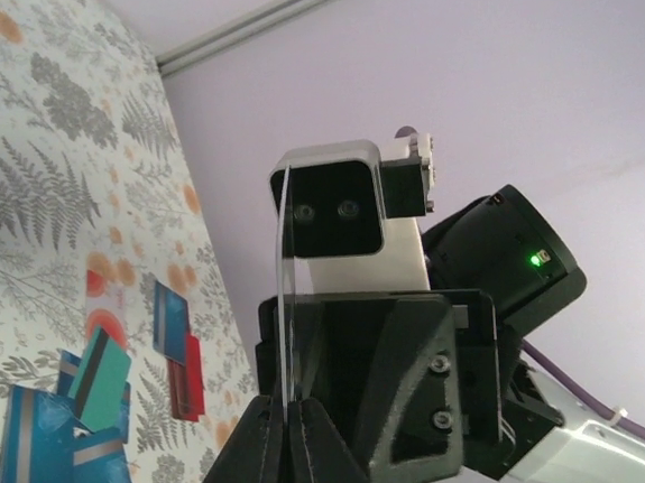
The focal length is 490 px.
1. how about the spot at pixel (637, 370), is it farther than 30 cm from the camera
yes
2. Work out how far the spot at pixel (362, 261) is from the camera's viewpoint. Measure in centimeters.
20.7 cm
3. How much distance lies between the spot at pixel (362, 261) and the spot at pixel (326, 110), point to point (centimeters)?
60.5 cm
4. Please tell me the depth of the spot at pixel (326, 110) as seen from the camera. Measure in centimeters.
77.3 cm
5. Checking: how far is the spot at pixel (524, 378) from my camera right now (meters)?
0.302 m
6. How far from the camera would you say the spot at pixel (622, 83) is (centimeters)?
69.8 cm
